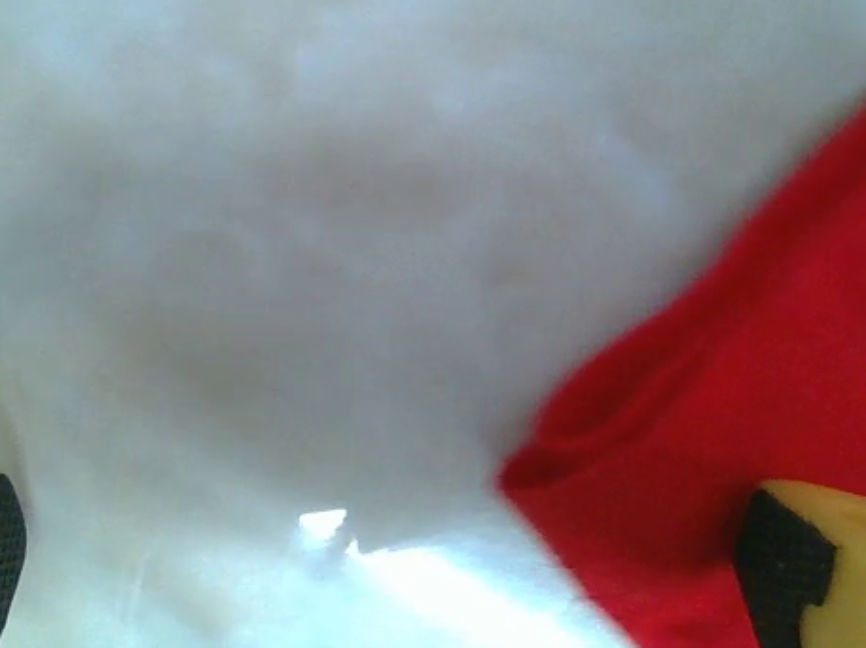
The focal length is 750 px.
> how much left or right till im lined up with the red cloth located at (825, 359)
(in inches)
2 in to the right, roughly.
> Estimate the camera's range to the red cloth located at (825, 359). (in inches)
Somewhere near 4 in.
